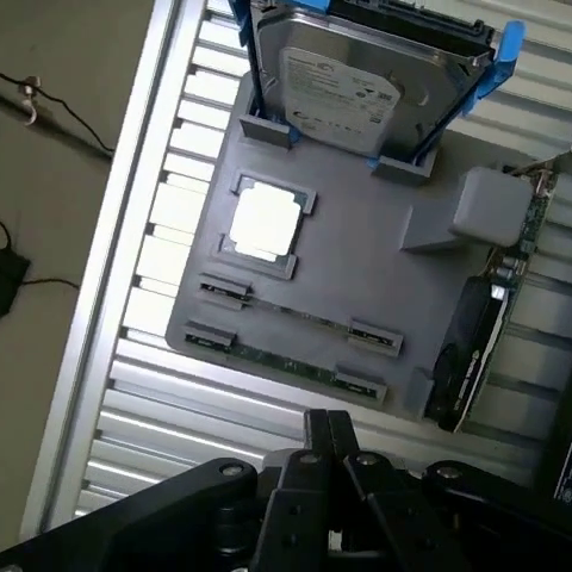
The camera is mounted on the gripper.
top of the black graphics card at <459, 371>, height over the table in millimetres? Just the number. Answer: 87
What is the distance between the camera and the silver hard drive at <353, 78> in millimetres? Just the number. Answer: 220
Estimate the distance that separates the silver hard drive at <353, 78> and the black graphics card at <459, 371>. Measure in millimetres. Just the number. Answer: 169
